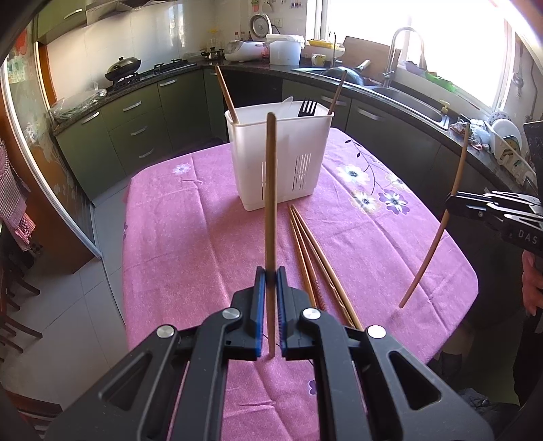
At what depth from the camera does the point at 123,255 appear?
0.28m

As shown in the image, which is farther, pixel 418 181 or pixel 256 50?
pixel 256 50

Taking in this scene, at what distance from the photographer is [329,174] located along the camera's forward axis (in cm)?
41.6

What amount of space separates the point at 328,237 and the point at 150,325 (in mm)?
291

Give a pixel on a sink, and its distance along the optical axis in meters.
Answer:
[400, 95], 0.813 meters

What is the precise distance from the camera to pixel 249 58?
112.7 cm

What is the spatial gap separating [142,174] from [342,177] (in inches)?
17.94

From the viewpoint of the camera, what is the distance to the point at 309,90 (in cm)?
82.8

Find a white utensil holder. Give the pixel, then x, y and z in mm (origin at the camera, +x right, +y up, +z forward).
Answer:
(281, 159), at (18, 88, 285)

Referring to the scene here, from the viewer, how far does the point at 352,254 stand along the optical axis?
0.971 ft

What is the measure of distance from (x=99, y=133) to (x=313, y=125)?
159.7cm

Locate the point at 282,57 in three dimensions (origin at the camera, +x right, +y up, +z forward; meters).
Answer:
(0.080, 1.013, 0.985)

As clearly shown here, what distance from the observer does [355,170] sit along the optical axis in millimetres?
431

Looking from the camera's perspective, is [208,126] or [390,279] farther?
[208,126]

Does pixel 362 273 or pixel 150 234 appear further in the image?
pixel 150 234

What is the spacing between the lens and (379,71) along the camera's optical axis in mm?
860

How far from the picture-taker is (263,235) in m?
0.32

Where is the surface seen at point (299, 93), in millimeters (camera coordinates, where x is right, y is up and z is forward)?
(147, 636, 878)

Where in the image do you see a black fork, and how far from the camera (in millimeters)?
(307, 109), 288 millimeters

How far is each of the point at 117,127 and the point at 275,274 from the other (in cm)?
168.1

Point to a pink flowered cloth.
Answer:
(189,221)

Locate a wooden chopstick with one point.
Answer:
(270,190)
